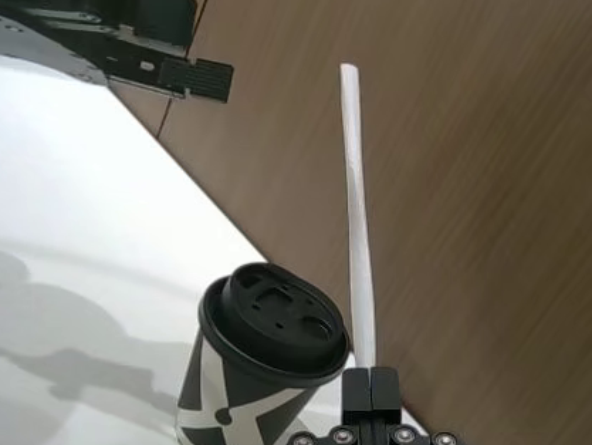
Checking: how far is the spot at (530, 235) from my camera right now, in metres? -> 0.389
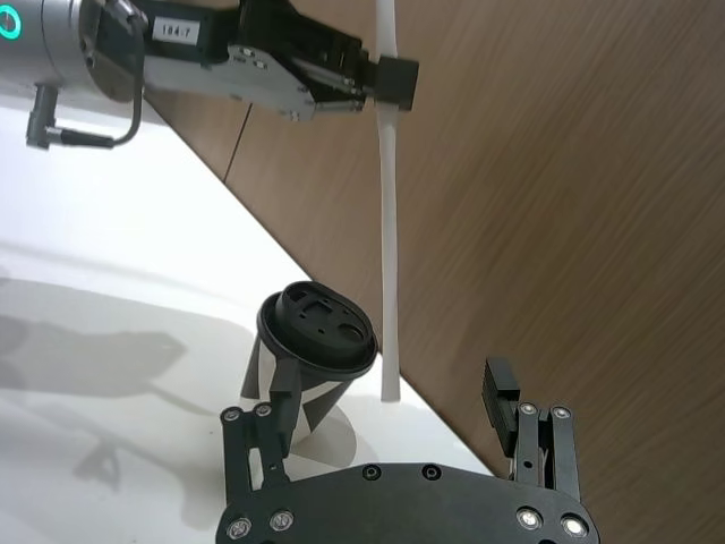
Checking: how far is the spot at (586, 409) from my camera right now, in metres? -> 0.367
